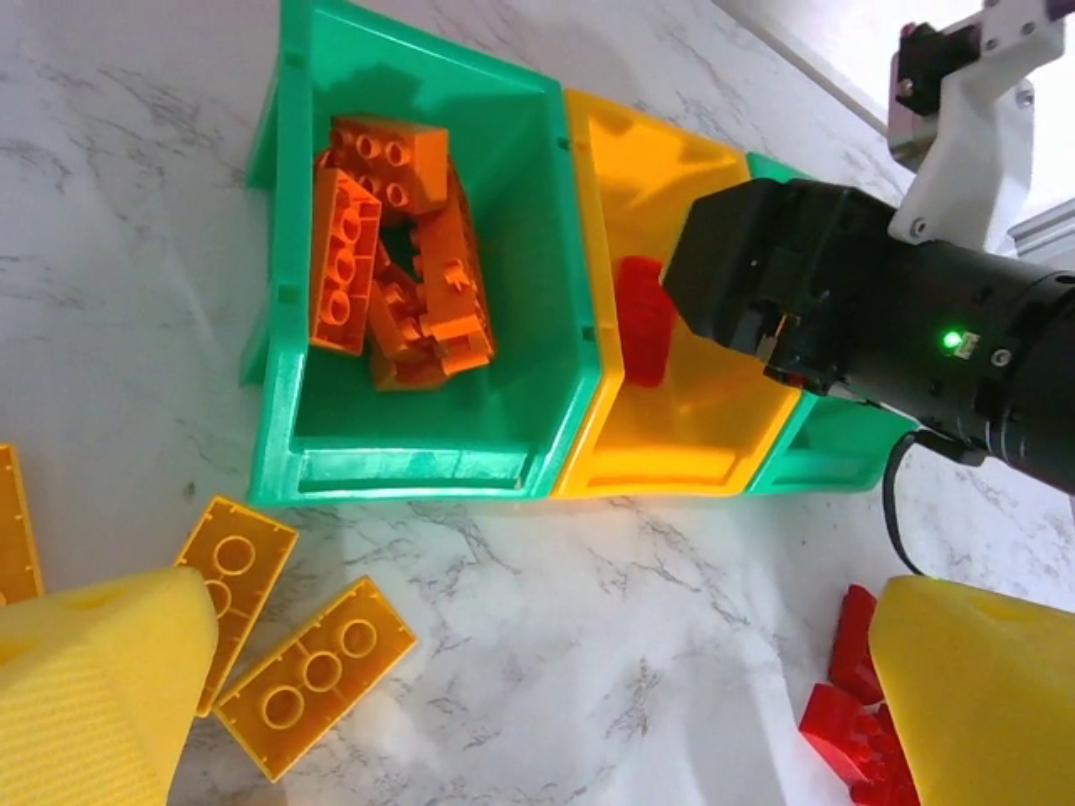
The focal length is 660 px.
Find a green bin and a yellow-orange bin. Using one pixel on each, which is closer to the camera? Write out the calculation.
Green bin: pixel (314, 395), depth ≈ 27.1 cm
Yellow-orange bin: pixel (723, 393), depth ≈ 34.7 cm
Compare the depths: 27.1 < 34.7
Closer: green bin
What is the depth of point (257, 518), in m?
0.23
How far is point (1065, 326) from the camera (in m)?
0.17
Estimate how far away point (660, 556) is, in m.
0.34
